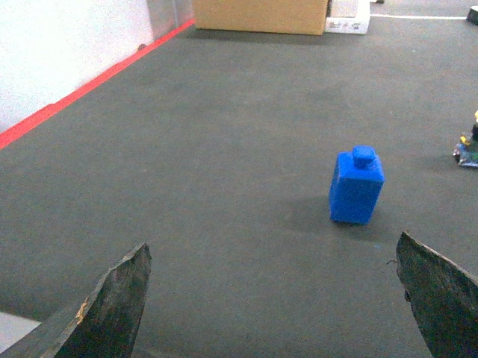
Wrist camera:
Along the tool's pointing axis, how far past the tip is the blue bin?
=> 19.9 cm in the pointing direction.
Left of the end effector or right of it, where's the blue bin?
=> The answer is right.
